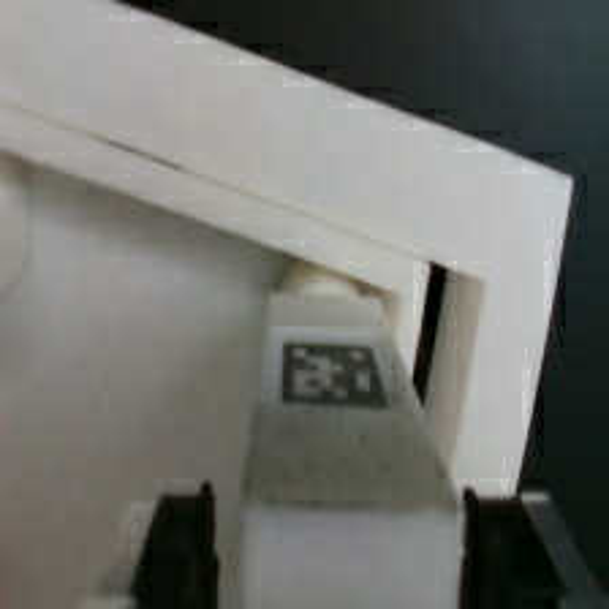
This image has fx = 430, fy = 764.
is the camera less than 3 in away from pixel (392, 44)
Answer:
no
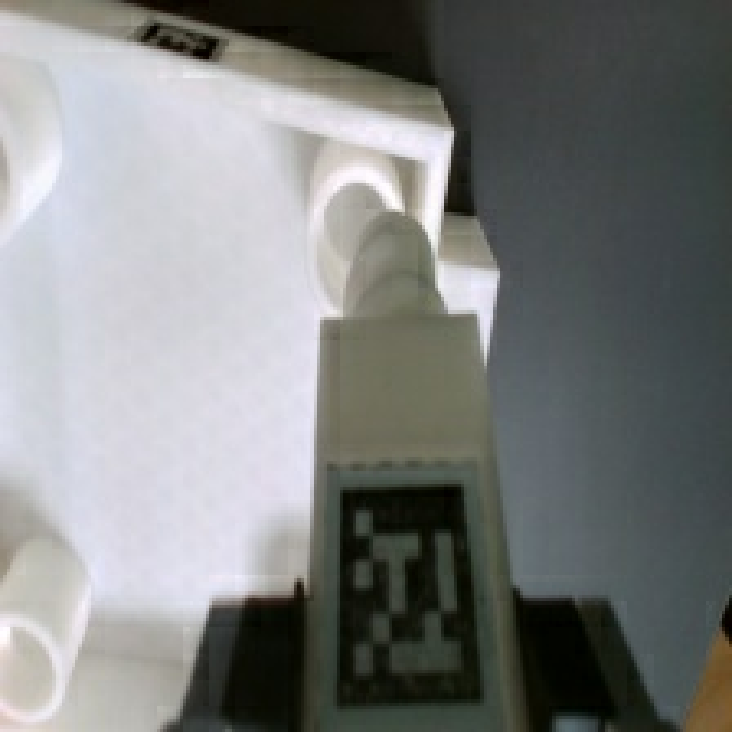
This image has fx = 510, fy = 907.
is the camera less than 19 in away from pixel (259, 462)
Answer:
yes
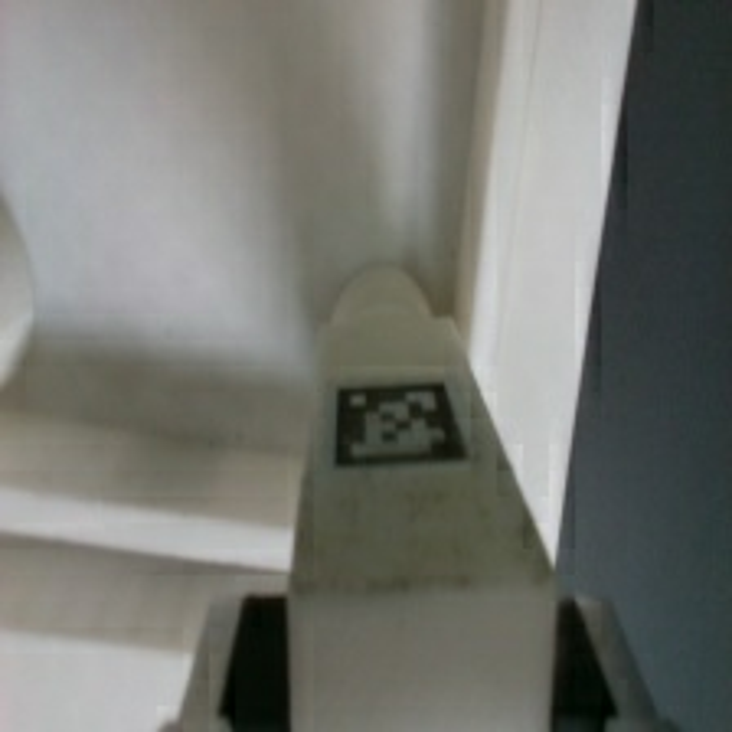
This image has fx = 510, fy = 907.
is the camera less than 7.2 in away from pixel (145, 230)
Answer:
yes
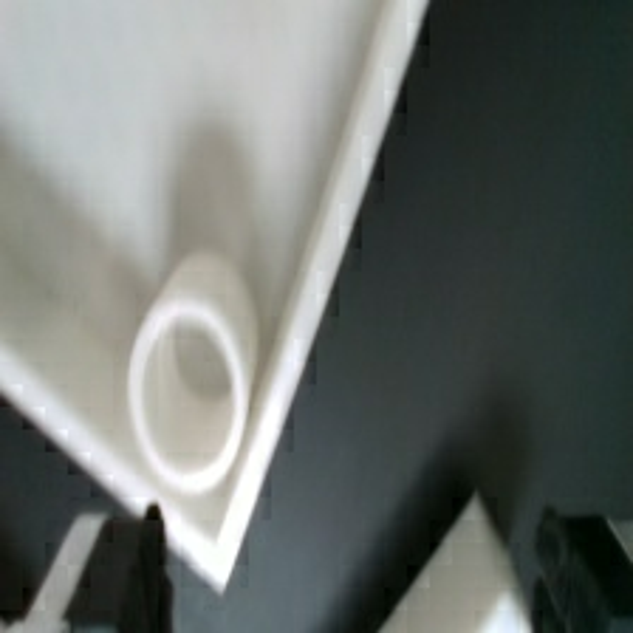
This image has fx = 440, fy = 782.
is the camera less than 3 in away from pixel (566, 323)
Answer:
no
